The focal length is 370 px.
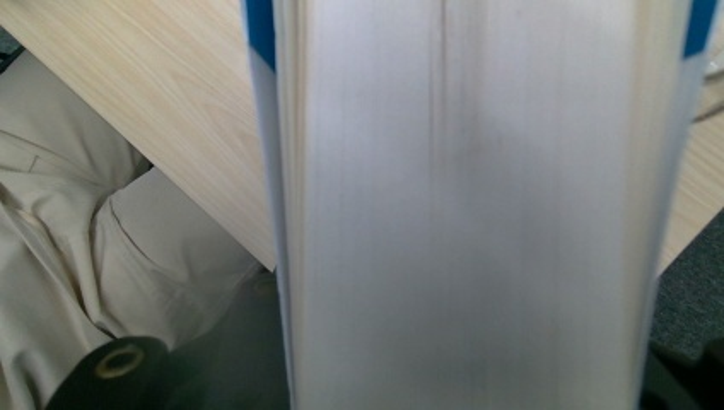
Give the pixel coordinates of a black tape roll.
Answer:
[110, 366]

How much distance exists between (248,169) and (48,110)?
0.275 metres

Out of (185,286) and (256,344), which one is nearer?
(256,344)

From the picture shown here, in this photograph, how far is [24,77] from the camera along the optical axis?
0.420m

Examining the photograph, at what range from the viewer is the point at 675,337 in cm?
89.5

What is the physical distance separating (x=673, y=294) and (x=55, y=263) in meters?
1.201

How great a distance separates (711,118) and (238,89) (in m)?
0.389

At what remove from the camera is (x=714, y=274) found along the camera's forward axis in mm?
890

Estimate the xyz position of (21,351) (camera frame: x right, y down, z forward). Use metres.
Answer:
(-0.306, 0.132, 0.332)

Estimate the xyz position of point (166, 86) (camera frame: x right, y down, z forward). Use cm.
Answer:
(-17.5, -10.6, 33.0)

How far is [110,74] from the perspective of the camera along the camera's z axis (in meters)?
0.335

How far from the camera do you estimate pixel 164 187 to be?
411 mm

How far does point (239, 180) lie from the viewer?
12.72 inches

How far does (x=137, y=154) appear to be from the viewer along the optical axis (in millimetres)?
474

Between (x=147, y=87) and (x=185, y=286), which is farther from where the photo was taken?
(x=185, y=286)

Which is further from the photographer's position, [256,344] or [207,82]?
[207,82]

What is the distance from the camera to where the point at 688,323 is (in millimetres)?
893

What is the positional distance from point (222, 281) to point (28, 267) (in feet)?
0.577
